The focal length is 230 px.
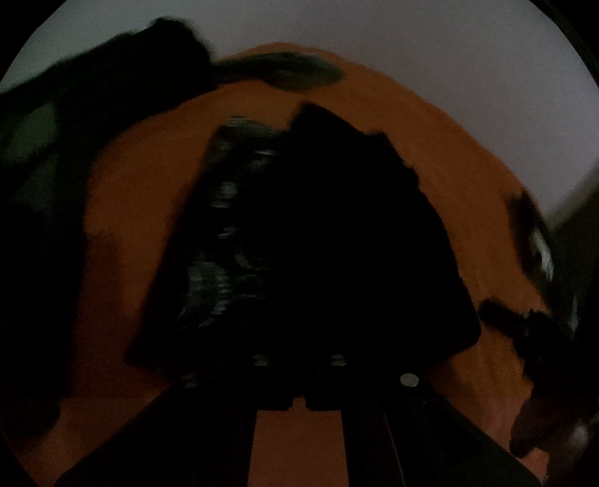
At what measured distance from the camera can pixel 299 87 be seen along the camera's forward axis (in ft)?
1.139

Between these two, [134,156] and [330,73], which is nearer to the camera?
[134,156]

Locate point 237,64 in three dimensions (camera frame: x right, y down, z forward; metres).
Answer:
(-0.114, -0.356, 0.315)

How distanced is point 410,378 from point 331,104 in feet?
1.361

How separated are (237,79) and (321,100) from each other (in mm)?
163

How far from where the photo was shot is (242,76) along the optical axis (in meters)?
0.332

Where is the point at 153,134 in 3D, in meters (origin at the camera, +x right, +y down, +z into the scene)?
(-0.185, -0.152, 0.223)

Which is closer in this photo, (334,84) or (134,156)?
(134,156)

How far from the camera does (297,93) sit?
0.336 meters

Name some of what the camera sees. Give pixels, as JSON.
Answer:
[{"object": "black garment", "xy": [337, 244]}]

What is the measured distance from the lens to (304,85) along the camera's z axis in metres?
0.350

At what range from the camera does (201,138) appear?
229mm

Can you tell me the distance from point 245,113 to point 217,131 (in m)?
0.058

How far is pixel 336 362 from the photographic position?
0.272 feet

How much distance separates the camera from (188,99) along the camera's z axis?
270 mm

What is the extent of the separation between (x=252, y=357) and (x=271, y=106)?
0.333m

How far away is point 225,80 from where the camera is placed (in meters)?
0.317
